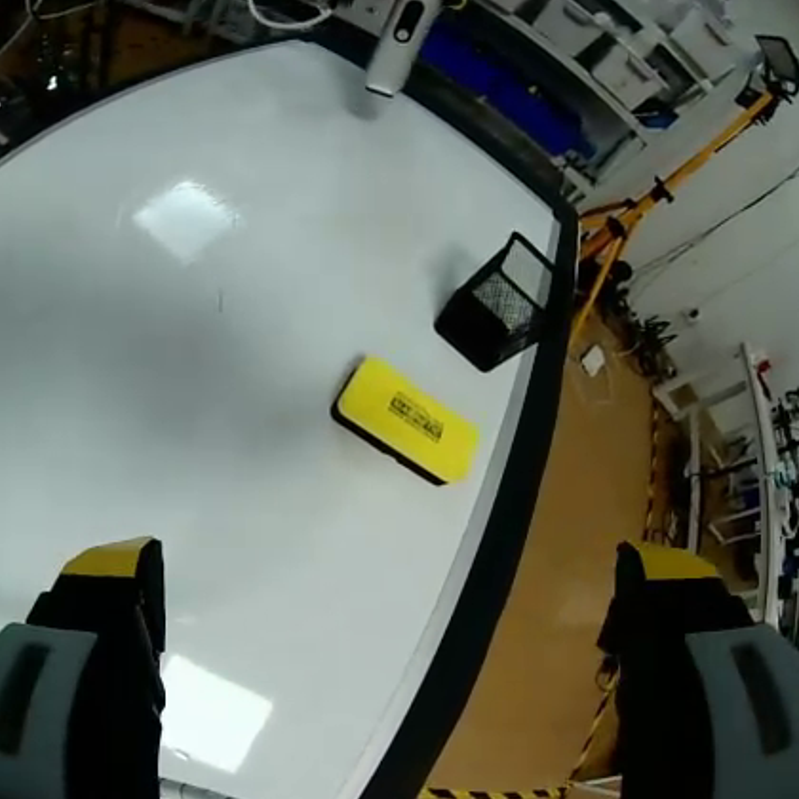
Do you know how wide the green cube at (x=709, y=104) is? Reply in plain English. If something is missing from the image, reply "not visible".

not visible

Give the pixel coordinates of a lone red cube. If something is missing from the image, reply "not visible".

not visible

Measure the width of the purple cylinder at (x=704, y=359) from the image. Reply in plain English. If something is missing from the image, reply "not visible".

not visible

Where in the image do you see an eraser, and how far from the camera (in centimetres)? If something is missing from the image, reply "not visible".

(x=404, y=419), 28.5 centimetres

